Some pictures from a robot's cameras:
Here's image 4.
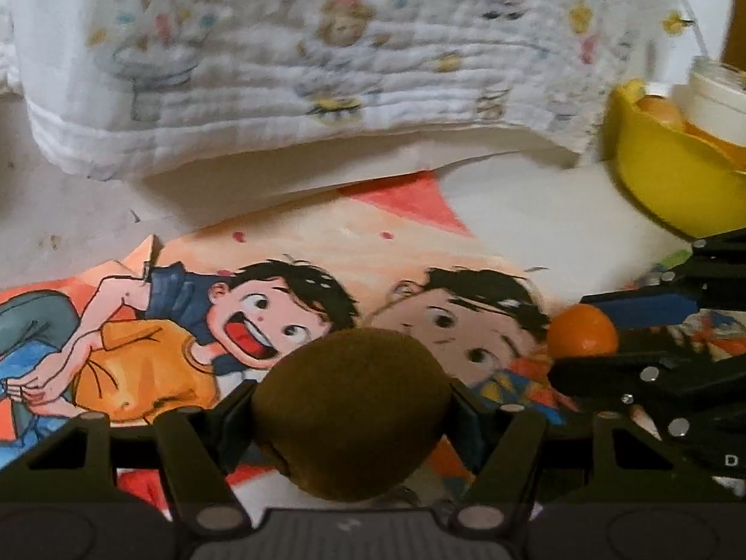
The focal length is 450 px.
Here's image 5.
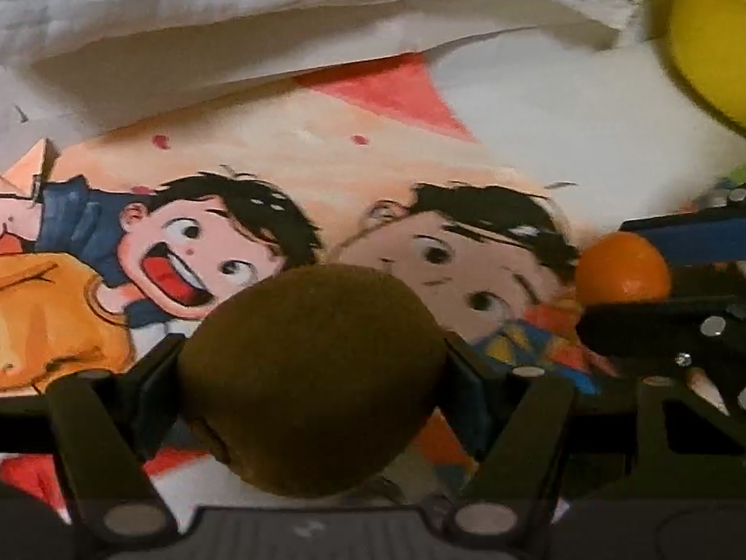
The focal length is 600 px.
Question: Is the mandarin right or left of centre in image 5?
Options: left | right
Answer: right

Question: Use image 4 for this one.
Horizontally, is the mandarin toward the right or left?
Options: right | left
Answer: right

